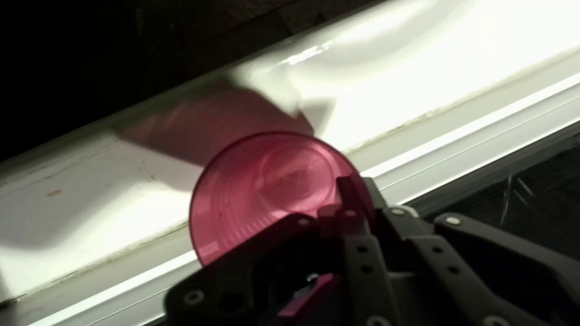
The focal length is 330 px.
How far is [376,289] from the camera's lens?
0.261ft

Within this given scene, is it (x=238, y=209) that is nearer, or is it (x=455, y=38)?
(x=238, y=209)

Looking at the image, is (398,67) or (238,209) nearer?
(238,209)

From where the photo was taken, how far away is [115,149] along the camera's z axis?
17.6cm

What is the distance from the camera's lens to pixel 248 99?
0.18 m

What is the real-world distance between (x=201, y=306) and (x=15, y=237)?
17.3 cm

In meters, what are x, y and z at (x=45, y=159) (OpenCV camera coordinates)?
(-0.124, -0.003, 0.167)

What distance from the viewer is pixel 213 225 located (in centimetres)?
16.9

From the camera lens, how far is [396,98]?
226mm

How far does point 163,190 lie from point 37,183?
0.06 metres

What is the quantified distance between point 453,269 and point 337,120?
0.14m

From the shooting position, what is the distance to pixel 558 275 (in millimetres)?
93

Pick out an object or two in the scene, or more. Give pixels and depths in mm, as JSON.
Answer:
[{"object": "open pink cup", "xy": [244, 195], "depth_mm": 181}]

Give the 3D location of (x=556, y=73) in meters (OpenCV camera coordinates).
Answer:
(0.199, -0.069, 0.251)

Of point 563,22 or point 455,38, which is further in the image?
point 563,22

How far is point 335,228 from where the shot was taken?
0.390 feet

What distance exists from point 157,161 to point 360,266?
0.465 ft

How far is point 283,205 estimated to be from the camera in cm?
18.9
